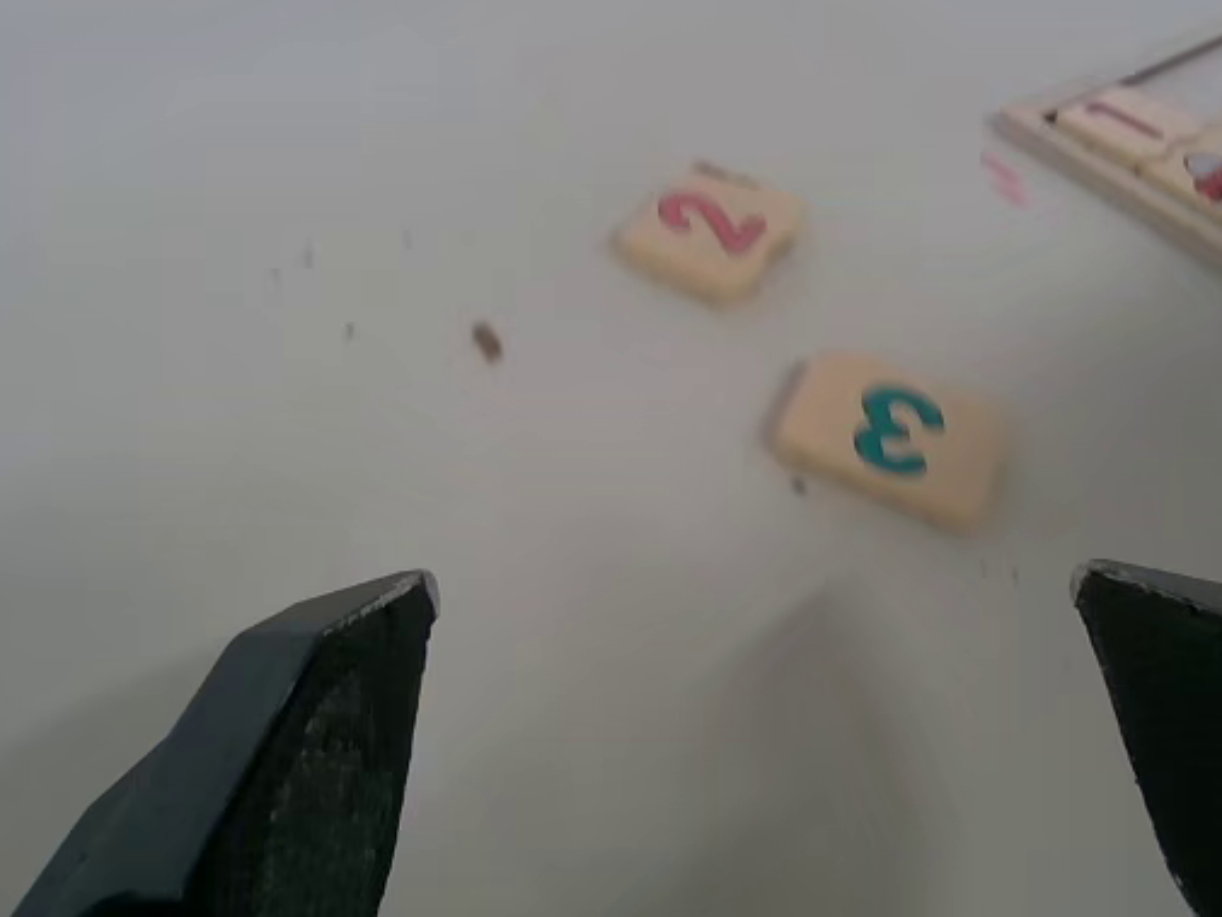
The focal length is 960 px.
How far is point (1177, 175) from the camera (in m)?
0.230
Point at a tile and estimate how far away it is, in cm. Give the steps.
Pixel: (920, 446)
Edge pixels: (792, 397), (998, 476)
Apparent span = √((998 − 792)² + (476 − 397)²) = 221 px
Physical span ≈ 3.7 cm
Depth = focal length × physical span / apparent span = 960 × 3.7 / 221 = 16.1 cm
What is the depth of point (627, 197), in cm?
19.6
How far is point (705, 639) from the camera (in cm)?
13.2
